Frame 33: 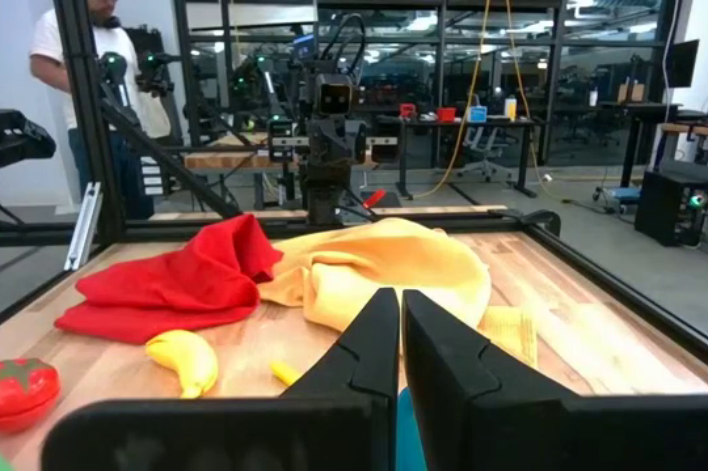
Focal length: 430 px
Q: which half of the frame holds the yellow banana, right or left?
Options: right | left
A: left
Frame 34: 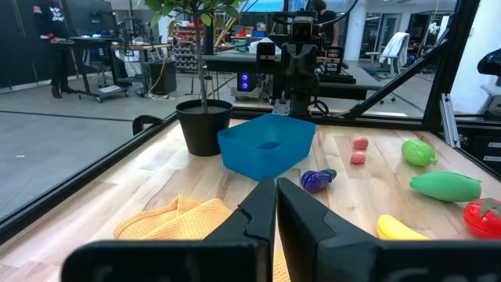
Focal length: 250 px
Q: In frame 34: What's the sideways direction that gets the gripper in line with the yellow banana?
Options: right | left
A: right
